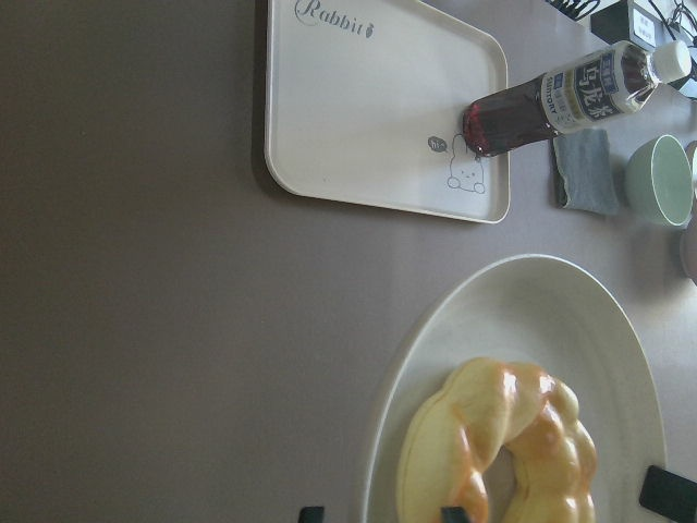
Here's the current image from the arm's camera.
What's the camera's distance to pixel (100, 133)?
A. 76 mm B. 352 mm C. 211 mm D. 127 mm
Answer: B.
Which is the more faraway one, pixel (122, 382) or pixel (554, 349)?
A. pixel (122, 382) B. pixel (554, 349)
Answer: A.
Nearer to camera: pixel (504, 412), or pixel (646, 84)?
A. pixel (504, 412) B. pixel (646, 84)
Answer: A.
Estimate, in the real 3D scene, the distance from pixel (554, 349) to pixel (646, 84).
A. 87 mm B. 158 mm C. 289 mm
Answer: C.
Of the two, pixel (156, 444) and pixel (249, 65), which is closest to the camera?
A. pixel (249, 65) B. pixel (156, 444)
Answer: B.
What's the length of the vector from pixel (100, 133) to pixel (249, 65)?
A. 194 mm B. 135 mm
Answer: B.
